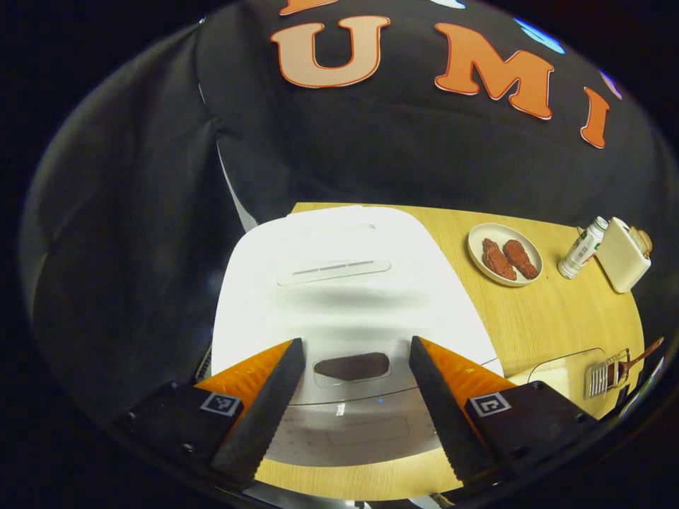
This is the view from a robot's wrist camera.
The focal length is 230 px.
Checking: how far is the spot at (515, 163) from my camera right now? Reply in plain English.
The estimated depth of the spot at (515, 163) from the camera is 47.6 centimetres.
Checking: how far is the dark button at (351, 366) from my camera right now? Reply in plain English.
The estimated depth of the dark button at (351, 366) from the camera is 15.4 centimetres.
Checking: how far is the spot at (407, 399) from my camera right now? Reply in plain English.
The estimated depth of the spot at (407, 399) from the camera is 12.8 centimetres.
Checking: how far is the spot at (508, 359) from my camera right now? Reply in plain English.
The estimated depth of the spot at (508, 359) from the camera is 27.1 centimetres.
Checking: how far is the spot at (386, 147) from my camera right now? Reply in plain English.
The estimated depth of the spot at (386, 147) from the camera is 57.5 centimetres.
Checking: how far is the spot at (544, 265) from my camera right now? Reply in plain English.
The estimated depth of the spot at (544, 265) from the camera is 40.8 centimetres.
